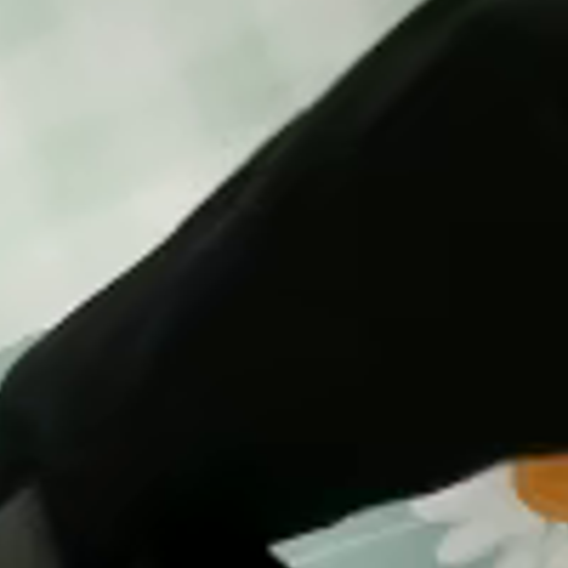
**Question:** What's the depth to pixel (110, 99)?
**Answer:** Approximately 22.4 in.

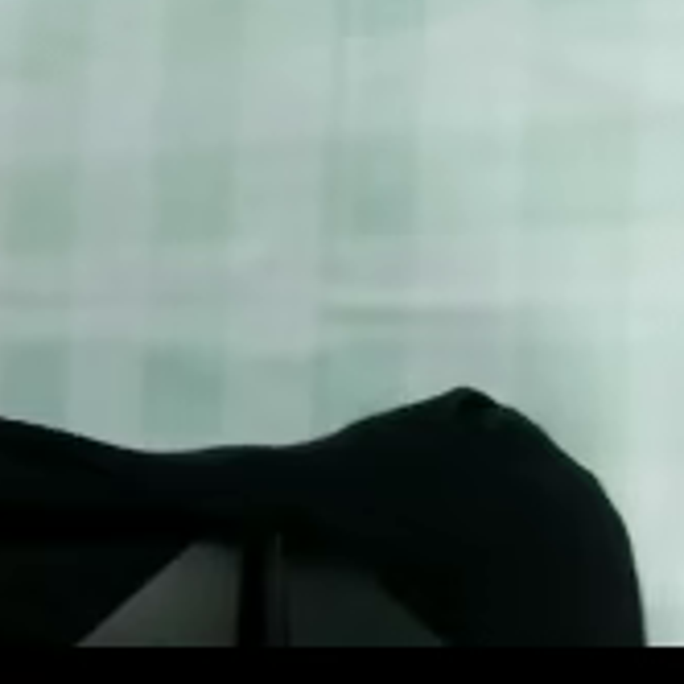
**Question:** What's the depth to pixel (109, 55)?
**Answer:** Approximately 17.1 in.

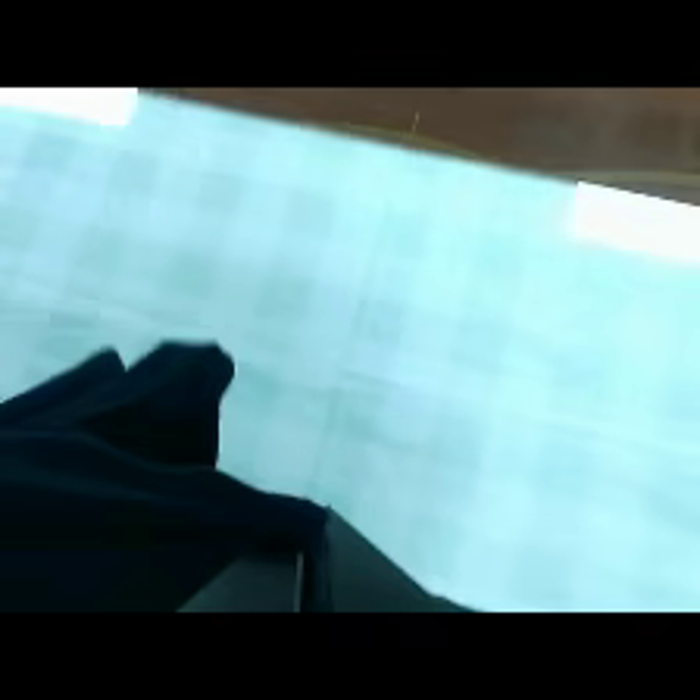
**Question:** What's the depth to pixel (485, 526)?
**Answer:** Approximately 20.1 in.

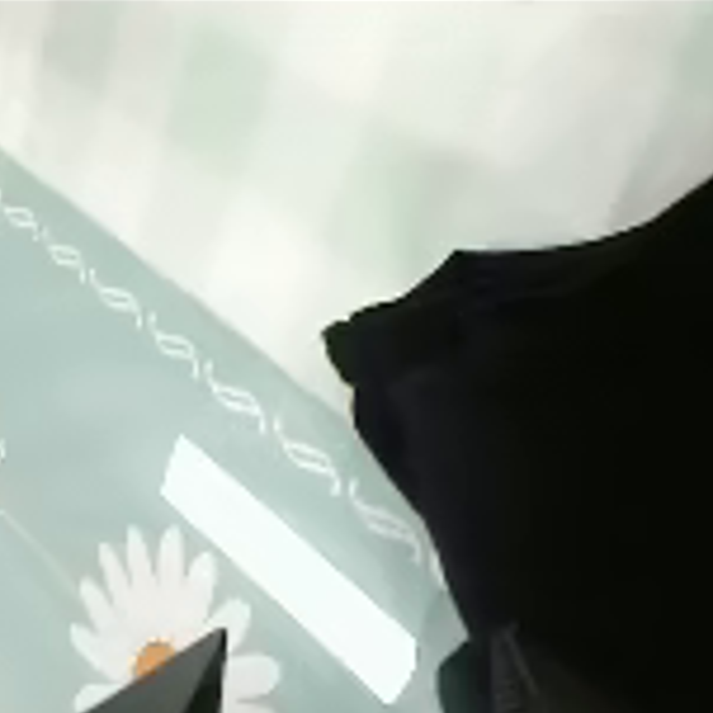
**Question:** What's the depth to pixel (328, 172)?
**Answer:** Approximately 13.1 in.

